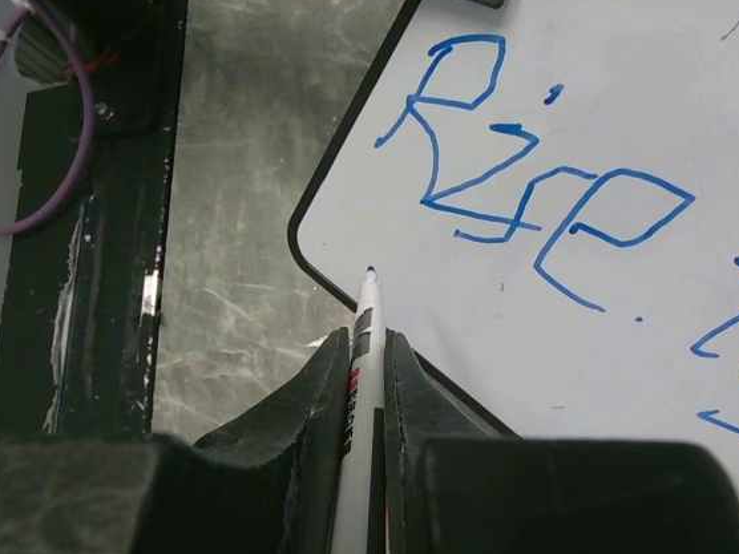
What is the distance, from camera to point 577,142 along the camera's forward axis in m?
0.19

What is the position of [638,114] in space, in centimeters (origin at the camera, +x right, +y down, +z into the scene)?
(9.5, -5.7, 18.1)

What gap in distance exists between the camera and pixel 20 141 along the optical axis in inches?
15.76

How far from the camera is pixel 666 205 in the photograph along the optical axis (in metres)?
0.19

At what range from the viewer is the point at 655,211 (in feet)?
0.62

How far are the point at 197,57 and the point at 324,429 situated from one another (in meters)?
0.37

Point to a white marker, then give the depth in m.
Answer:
[360, 364], 0.131 m

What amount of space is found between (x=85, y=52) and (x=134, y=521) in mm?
450

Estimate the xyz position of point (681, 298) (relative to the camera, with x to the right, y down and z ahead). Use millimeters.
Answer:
(119, 8, 194)

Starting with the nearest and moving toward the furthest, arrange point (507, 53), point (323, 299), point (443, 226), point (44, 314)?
point (507, 53) < point (443, 226) < point (323, 299) < point (44, 314)

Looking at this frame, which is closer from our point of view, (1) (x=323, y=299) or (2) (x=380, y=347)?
(2) (x=380, y=347)

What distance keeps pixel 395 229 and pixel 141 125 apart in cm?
23.6

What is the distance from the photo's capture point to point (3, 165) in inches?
15.72

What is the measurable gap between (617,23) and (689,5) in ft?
0.07

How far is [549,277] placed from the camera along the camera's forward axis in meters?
0.21

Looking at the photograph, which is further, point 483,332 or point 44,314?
point 44,314

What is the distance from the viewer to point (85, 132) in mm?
375

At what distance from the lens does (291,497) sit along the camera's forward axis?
0.211ft
